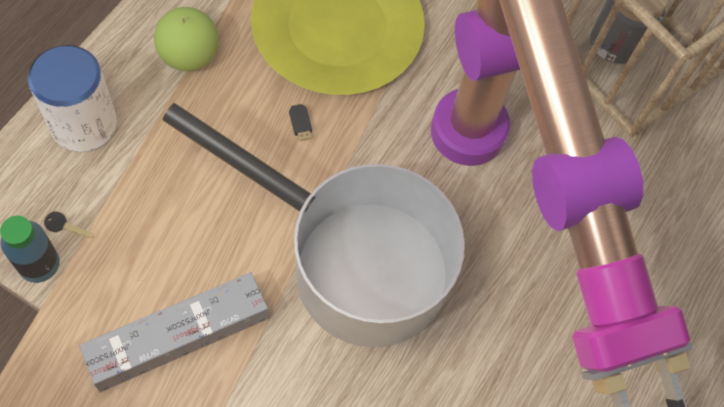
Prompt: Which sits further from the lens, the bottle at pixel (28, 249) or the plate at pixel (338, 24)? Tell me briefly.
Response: The plate is further.

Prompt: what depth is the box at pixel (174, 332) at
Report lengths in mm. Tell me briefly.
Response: Around 969 mm.

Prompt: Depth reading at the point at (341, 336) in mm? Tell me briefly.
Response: I'd say 1003 mm.

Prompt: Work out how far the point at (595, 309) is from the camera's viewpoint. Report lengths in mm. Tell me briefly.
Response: Approximately 826 mm.

